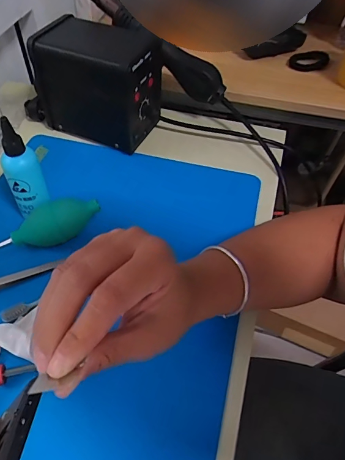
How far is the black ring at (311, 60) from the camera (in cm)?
61.0
